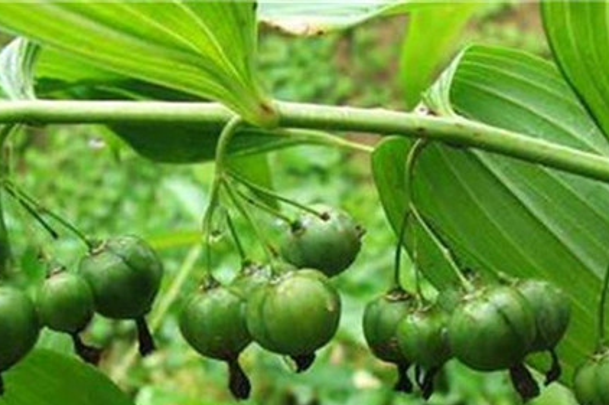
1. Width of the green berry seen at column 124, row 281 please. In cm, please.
0.8 centimeters
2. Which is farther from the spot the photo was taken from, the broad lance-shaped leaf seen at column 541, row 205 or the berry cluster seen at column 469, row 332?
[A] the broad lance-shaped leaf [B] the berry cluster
A
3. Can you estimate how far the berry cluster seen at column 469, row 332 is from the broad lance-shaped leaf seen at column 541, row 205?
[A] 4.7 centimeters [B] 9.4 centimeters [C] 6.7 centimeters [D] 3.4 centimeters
A
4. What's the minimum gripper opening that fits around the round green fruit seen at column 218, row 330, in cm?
0.7 centimeters
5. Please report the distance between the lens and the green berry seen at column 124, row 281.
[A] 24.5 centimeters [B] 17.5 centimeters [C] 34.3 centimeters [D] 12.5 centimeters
A
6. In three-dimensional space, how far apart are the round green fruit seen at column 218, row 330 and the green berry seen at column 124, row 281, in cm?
1.5 centimeters
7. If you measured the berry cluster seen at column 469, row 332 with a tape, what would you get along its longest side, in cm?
2.2 centimeters
